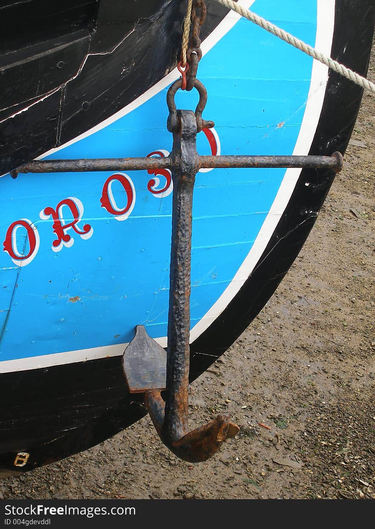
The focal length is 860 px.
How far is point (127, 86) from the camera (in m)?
2.740
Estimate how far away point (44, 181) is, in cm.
293.9
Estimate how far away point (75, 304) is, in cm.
325.7
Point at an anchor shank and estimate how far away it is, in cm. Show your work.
Location: (181, 276)
Endpoints: (173, 441), (186, 112)
Apparent size = √((186 − 173)² + (441 − 112)²) = 329 px
Physical size ≈ 104.8 cm
Distance from the camera = focal length × physical size ÷ apparent size = 860 × 104.8 ÷ 329 = 273.9 cm
